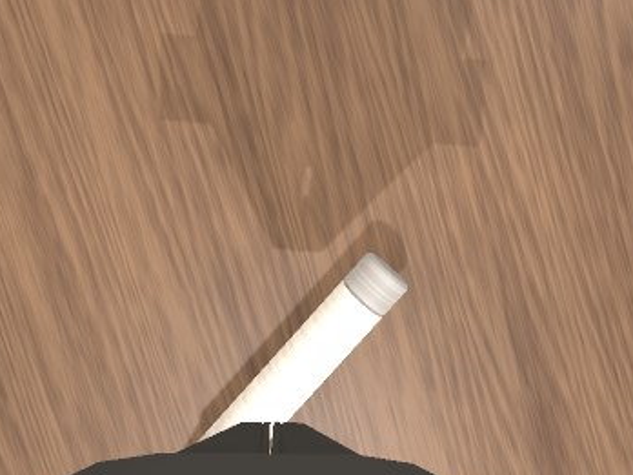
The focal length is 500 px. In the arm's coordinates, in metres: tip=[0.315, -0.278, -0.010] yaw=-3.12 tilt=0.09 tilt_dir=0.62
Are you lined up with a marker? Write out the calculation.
Marker: at (317, 346)
Where the gripper would land: (284, 373)
Gap right in the image ≈ 0.010 m
Gap up in the image ≈ 0.010 m
Image right, in the arm's axes = (cos(yaw), sin(yaw)) = (cos(-3.12), sin(-3.12)) = (-1.000, -0.022)
Image up, in the arm's axes = (-sin(yaw), cos(yaw)) = (0.022, -1.000)
Move = gap right × image right + gap up × image up = 0.010 × (-1.000, -0.022) + 0.010 × (0.022, -1.000) = (-0.010, -0.010) m
New position = tip + move = (0.315, -0.278) + (-0.010, -0.010) = (0.305, -0.288) m
Distance to move = √((-0.010)² + (-0.010)²) = 0.014 m
Lined up (within 0.02 m)? 0.014 < 0.02, so yes
